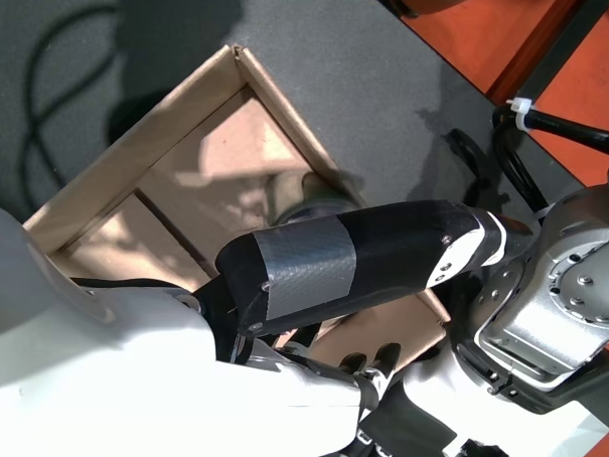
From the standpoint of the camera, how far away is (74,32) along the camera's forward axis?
0.266 m

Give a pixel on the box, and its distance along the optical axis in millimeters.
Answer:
(178, 179), 289 millimeters

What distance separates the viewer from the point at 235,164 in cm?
29.0

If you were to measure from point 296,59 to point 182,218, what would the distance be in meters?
0.141

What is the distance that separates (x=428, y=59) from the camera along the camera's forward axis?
28.3cm

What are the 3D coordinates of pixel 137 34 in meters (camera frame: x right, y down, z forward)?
(-0.112, -0.131, 0.268)

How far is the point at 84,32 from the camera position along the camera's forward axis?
10.48 inches

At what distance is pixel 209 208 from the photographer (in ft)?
0.968

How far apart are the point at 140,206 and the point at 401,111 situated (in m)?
0.204

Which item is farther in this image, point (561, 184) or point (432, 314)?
point (561, 184)

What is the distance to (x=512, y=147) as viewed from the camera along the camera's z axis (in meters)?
0.293

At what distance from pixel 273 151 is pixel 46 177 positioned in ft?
0.545

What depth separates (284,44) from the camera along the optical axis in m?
0.275

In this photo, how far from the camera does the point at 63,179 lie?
0.291 metres

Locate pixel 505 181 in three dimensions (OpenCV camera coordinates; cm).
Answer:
(16.0, -3.7, 31.0)

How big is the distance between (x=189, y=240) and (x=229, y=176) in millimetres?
57
